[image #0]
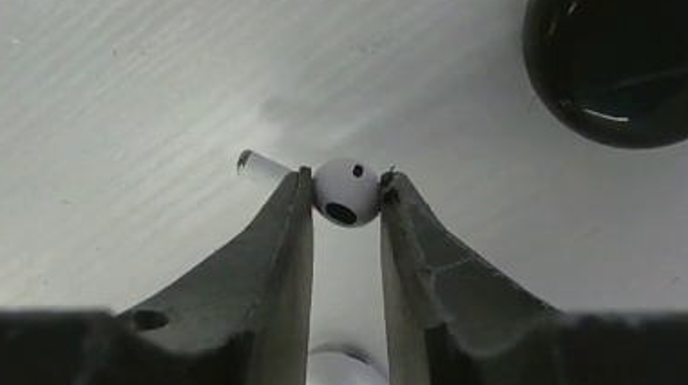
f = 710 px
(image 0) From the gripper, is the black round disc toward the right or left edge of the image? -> right
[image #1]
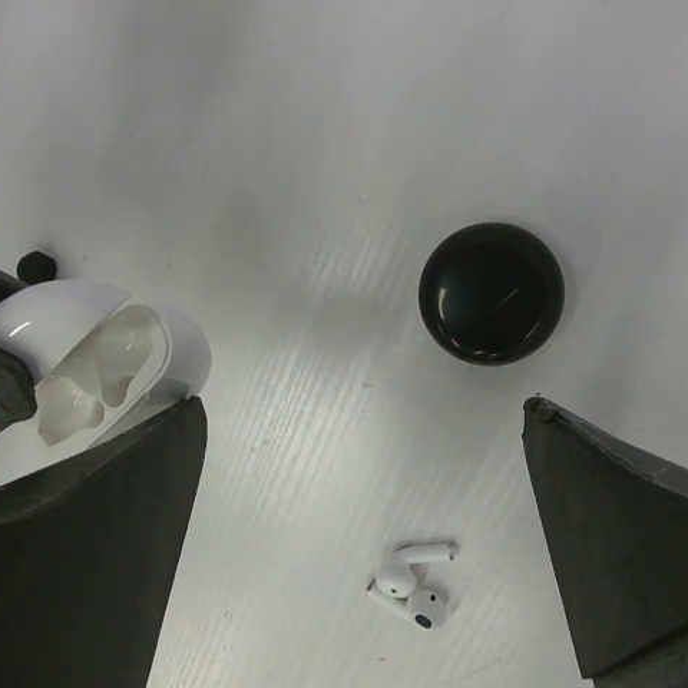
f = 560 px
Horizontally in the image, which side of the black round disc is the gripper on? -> left
